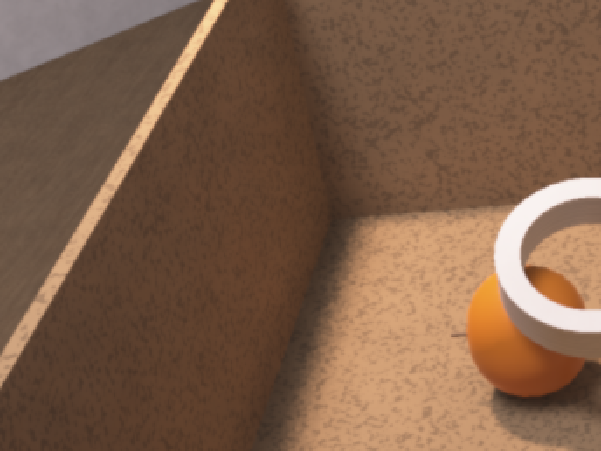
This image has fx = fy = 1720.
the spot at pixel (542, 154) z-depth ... 115.0 cm
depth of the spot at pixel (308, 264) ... 113.7 cm
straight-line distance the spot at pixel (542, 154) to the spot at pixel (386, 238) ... 11.9 cm
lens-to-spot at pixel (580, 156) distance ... 114.6 cm
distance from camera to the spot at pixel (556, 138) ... 114.2 cm
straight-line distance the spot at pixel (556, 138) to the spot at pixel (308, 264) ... 18.5 cm
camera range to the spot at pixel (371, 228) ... 118.5 cm
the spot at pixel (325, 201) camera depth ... 119.6 cm
